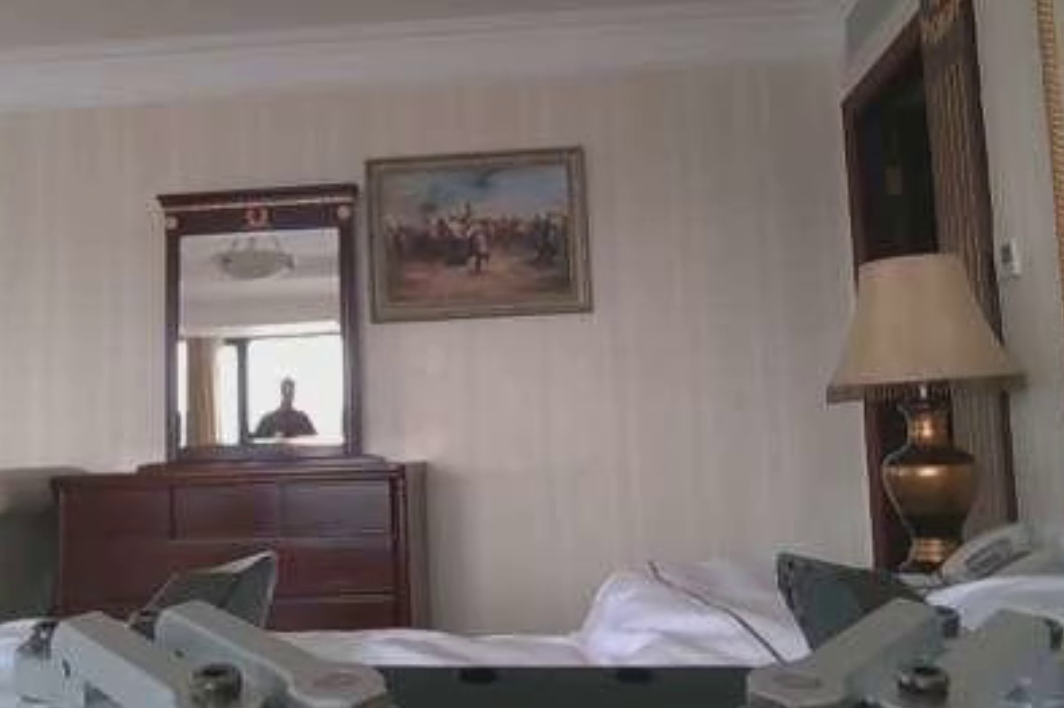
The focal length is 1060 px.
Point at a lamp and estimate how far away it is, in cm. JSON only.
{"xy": [919, 336], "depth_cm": 234.2}
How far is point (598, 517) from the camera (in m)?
3.719
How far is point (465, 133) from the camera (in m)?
3.896
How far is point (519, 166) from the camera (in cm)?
386.2
